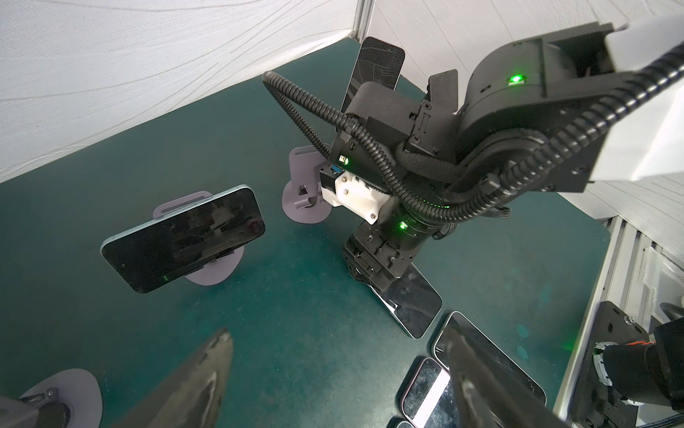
- Please identify which of the spot at pixel <139, 91> and the spot at pixel <230, 94> is nearest the camera.
- Checking the spot at pixel <139, 91> against the spot at pixel <230, 94>, the one with less depth is the spot at pixel <139, 91>.
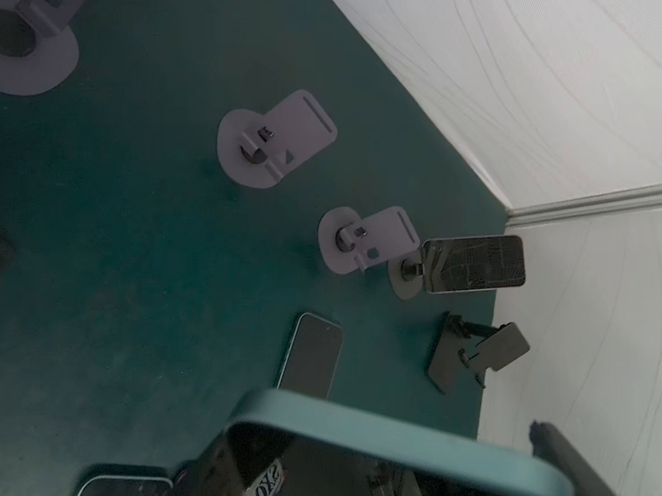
- Please identify which of the spot at pixel <480, 54> and the spot at pixel <272, 280> is nearest the camera.
- Checking the spot at pixel <480, 54> against the spot at pixel <272, 280>, the one with less depth is the spot at pixel <272, 280>.
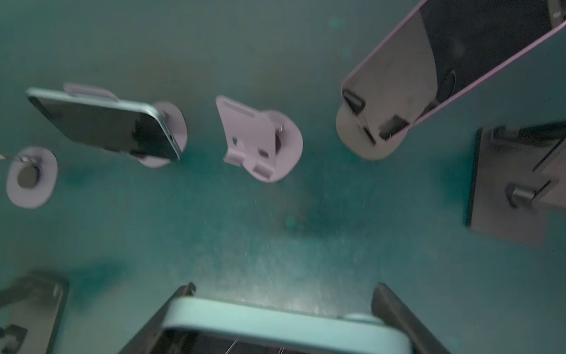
- Please identify which of the spot at pixel <111, 39> and the spot at pixel <382, 263> is nearest the camera.
- Checking the spot at pixel <111, 39> against the spot at pixel <382, 263>, the one with less depth is the spot at pixel <382, 263>.
